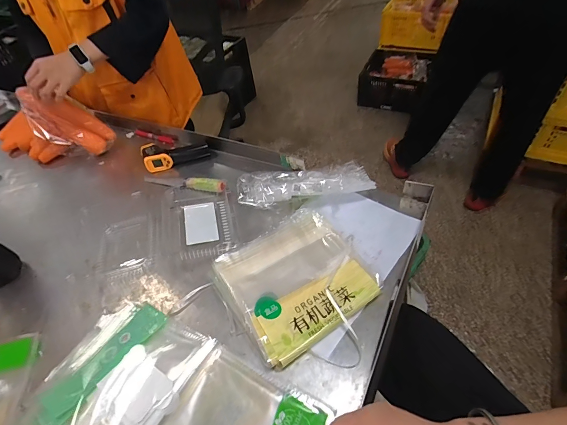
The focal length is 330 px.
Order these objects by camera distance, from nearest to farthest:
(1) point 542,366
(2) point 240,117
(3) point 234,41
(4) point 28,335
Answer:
(4) point 28,335
(1) point 542,366
(2) point 240,117
(3) point 234,41

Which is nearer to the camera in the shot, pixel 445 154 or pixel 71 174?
pixel 71 174

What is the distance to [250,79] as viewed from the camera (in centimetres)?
227.5

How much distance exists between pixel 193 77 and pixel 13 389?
89.5cm

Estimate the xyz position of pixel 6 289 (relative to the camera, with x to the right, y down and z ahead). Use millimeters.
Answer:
(-512, 142, 609)

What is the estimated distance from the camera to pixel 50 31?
0.815m

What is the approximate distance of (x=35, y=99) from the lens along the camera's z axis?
2.350 feet

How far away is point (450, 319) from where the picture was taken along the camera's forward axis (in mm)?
1301

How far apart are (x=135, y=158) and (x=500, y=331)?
55.91 inches

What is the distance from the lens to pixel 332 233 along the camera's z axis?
56.5 cm

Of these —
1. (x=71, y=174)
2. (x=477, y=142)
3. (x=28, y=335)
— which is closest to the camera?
(x=28, y=335)

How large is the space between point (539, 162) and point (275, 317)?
1711mm

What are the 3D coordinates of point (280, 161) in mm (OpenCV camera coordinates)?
(-6, -112, 720)

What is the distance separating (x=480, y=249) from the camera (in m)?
1.476

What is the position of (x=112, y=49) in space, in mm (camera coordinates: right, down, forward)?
(-394, -377, 758)

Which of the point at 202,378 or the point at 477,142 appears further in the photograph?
the point at 477,142

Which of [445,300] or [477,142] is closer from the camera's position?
[445,300]

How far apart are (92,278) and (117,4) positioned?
621mm

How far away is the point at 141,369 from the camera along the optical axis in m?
0.450

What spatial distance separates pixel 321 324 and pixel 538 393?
1.116m

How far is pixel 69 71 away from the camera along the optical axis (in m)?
0.694

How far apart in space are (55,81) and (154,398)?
65.4 cm

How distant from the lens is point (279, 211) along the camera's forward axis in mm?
639
